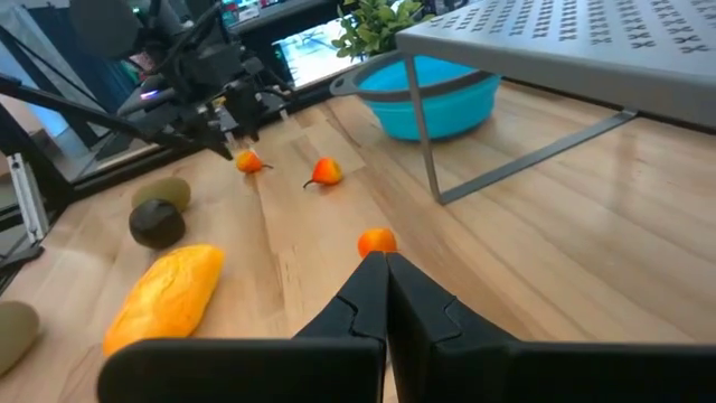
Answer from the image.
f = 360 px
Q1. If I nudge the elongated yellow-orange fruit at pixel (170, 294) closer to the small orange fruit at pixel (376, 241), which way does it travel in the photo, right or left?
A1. Right

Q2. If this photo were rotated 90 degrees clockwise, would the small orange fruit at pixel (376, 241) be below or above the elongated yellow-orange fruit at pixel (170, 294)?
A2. Below

